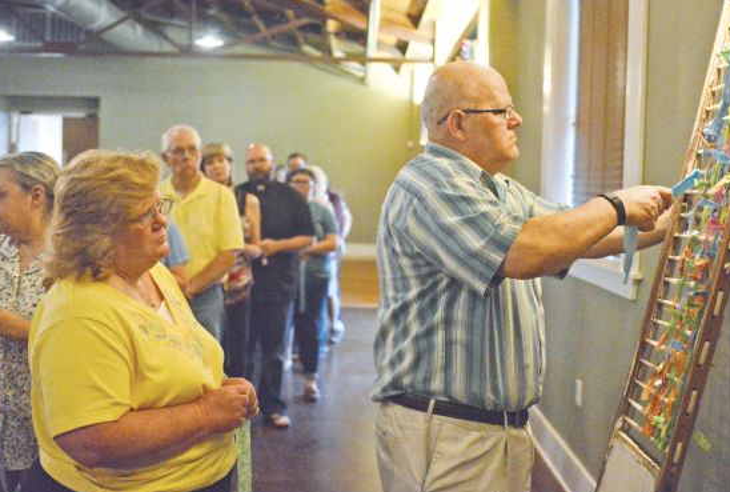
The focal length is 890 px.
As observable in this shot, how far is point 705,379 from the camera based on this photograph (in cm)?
188

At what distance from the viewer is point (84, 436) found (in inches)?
61.2

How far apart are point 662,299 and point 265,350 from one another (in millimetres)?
3144

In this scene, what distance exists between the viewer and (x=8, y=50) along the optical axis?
11603 mm

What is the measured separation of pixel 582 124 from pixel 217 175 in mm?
1920

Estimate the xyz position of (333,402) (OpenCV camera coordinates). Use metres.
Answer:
(-0.21, 1.03, 5.89)

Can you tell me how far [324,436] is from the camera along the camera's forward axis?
199 inches

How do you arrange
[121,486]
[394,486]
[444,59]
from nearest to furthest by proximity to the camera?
1. [121,486]
2. [394,486]
3. [444,59]

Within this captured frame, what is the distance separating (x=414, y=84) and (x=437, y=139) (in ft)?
42.6

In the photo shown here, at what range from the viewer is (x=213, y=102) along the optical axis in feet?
50.7

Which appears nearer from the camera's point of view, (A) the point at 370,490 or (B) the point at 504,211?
(B) the point at 504,211

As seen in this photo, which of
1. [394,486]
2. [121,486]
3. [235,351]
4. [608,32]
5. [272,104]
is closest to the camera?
[121,486]

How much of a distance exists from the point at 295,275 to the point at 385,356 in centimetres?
326

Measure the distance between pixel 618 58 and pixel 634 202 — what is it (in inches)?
80.6

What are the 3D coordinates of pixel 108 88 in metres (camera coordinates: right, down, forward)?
(-4.41, -2.71, 15.35)

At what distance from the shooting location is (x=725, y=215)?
189 cm

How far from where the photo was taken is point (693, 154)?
2177 millimetres

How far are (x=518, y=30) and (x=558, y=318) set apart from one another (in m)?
2.01

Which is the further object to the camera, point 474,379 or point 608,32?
point 608,32

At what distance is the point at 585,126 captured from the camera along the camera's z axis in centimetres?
418

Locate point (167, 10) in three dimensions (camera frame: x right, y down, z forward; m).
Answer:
(-3.07, -3.65, 13.81)

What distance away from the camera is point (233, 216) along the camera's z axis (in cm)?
407

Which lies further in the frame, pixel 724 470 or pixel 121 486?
pixel 724 470
